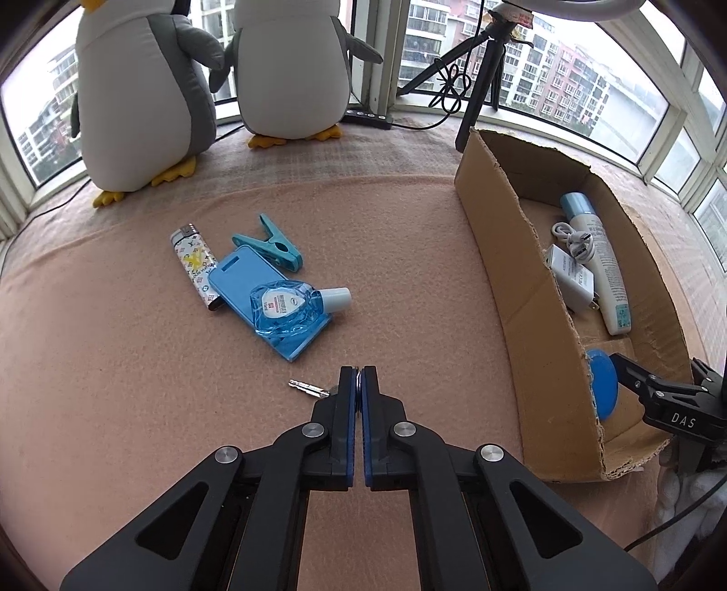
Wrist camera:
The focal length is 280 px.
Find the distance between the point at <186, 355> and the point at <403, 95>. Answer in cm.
~39.2 cm
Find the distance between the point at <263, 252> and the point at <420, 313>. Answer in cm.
~10.2 cm
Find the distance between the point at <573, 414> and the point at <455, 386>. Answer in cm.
~6.7 cm
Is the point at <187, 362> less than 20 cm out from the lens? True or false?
true
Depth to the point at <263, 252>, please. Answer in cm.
Depth: 16.5 cm.
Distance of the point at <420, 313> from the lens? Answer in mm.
The point at <420, 313> sits about 160 mm away.
